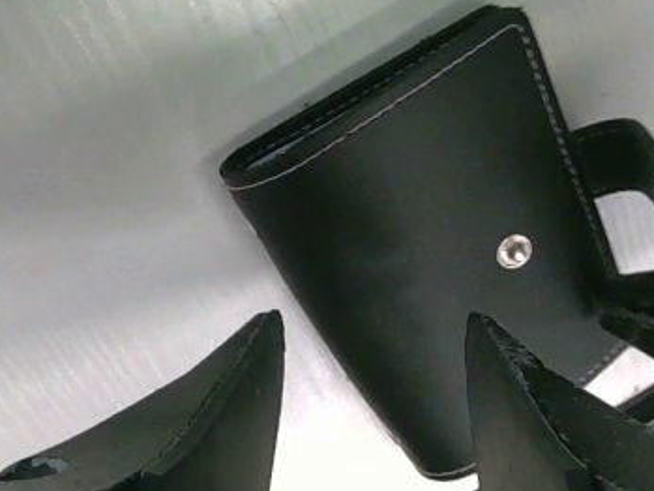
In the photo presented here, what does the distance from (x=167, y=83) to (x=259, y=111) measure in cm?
2.1

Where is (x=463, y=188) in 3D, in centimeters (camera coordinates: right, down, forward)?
(3.2, -1.4, 16.6)

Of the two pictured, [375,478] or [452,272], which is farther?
[375,478]

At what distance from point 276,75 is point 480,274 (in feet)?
0.229

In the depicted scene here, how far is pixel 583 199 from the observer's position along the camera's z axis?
177 millimetres

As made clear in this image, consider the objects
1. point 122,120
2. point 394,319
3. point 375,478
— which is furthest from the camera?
point 375,478

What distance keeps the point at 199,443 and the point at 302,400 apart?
120mm

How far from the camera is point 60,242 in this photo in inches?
6.38

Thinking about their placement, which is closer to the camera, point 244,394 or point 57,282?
point 244,394

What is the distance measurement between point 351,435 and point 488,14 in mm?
124

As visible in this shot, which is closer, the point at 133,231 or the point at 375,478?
the point at 133,231

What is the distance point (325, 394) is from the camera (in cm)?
20.1

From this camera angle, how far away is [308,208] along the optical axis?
15.9cm

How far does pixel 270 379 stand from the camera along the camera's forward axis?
128mm

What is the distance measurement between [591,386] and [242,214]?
13.6 cm

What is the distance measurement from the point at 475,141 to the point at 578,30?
1.75 inches

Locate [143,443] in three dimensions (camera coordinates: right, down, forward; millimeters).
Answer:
(-20, 22, 79)

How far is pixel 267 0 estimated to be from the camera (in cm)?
15.2

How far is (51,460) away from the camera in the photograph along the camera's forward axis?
7.4 centimetres

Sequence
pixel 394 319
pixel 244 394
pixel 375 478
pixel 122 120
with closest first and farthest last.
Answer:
pixel 244 394
pixel 122 120
pixel 394 319
pixel 375 478

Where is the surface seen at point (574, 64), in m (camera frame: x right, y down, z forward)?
(0.064, -0.047, 0.178)

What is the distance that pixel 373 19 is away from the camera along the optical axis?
0.524 feet

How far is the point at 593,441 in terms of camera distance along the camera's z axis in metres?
0.076
